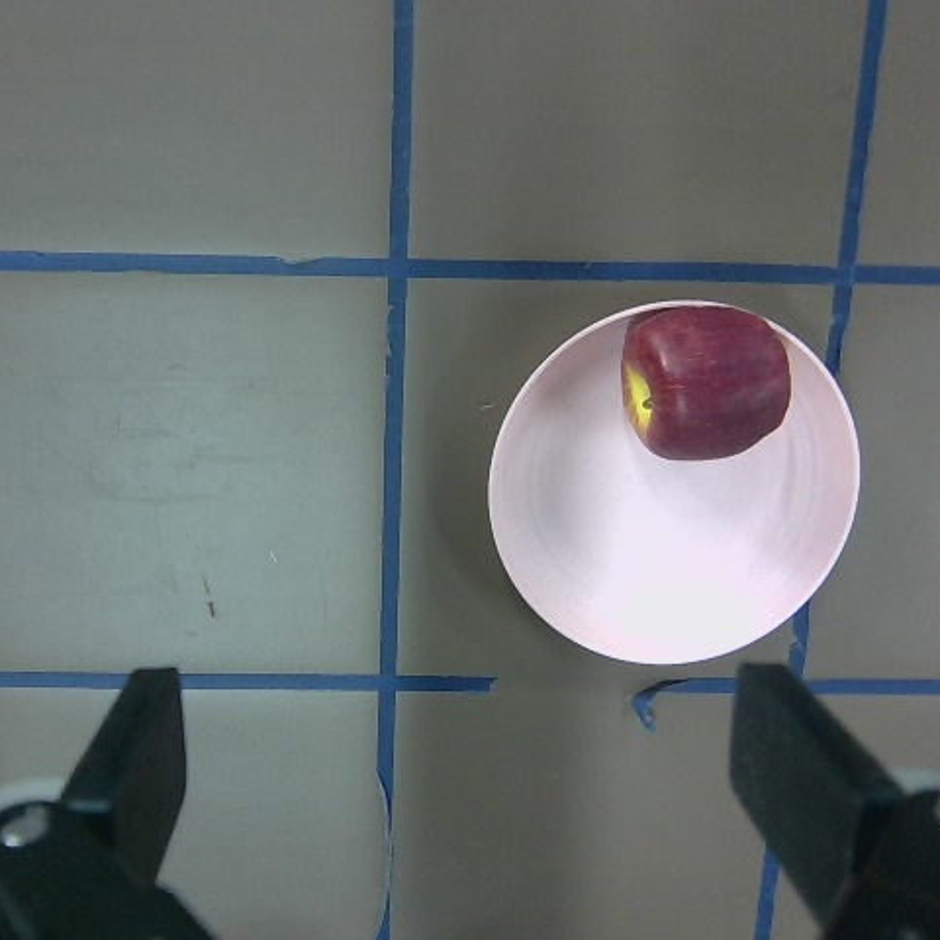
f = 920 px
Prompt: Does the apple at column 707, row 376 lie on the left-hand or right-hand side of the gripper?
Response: right

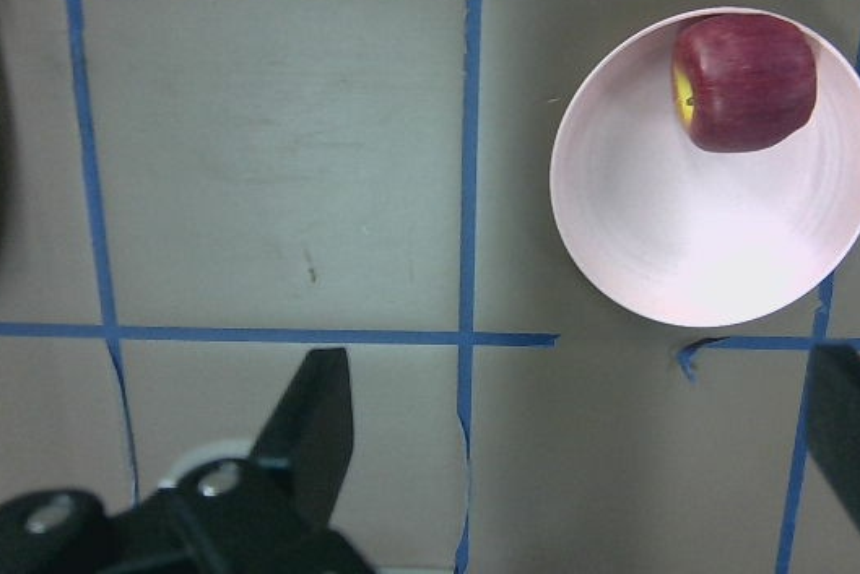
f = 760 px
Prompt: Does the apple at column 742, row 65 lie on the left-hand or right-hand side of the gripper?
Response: right

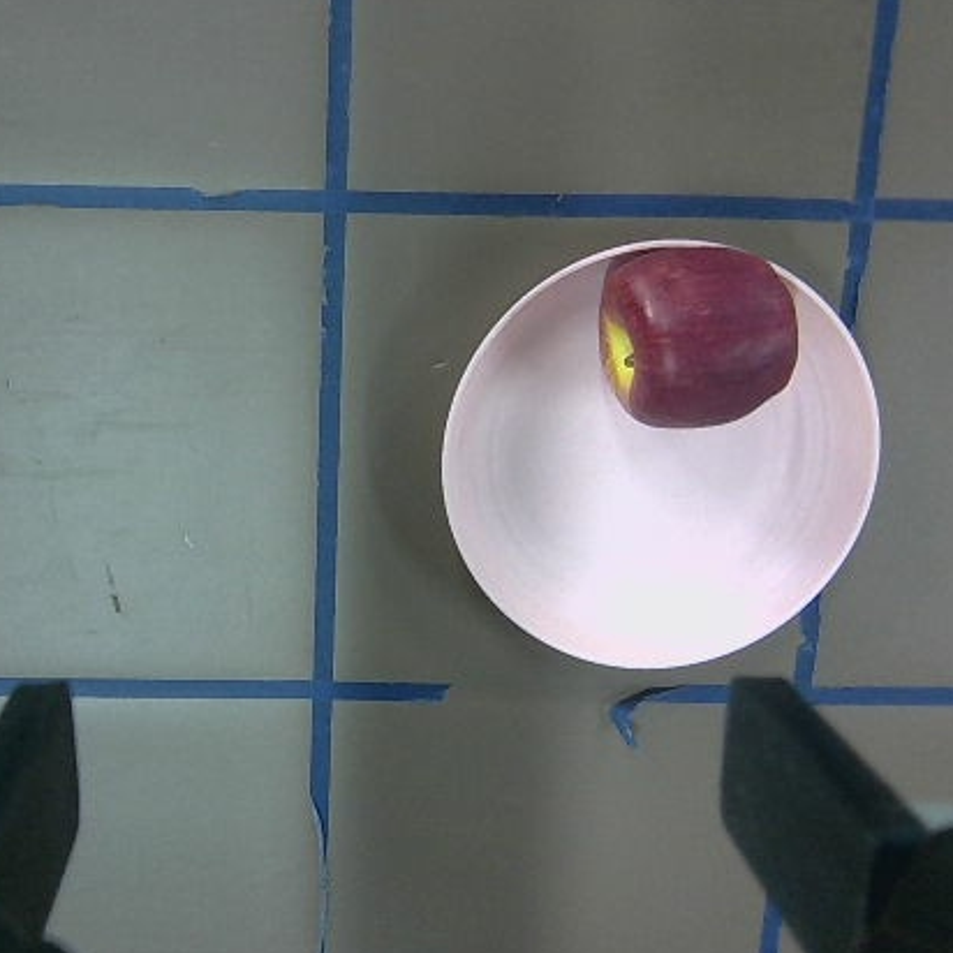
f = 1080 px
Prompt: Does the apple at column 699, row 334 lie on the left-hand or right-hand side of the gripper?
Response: right

